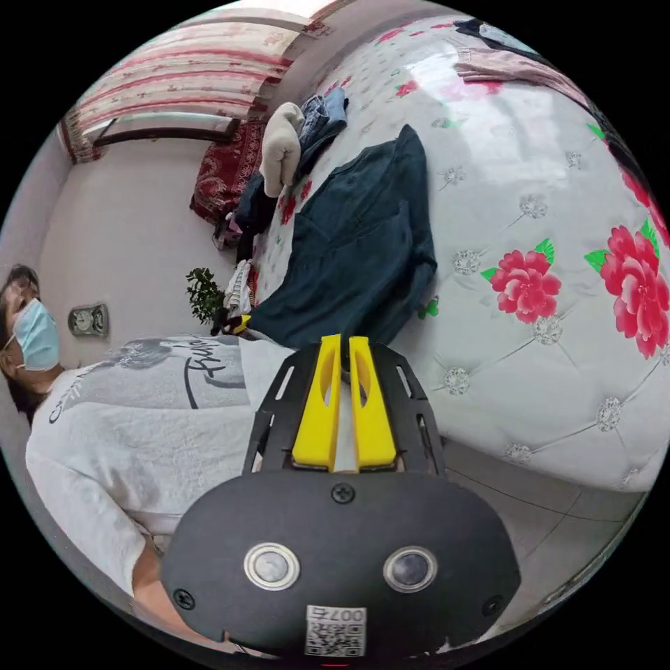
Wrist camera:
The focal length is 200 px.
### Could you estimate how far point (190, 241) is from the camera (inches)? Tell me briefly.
Point (190, 241) has a depth from the camera of 64.5 in.

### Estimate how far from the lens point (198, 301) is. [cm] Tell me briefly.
The distance between the lens and point (198, 301) is 145.9 cm.

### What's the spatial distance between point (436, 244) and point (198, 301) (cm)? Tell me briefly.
The segment joining point (436, 244) and point (198, 301) has a length of 181.7 cm.

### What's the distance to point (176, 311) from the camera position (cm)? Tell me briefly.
Point (176, 311) is at a depth of 168.7 cm.

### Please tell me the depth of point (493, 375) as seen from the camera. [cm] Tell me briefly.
From the viewpoint of this photo, point (493, 375) is 19.7 cm away.

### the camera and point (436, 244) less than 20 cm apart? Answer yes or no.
no

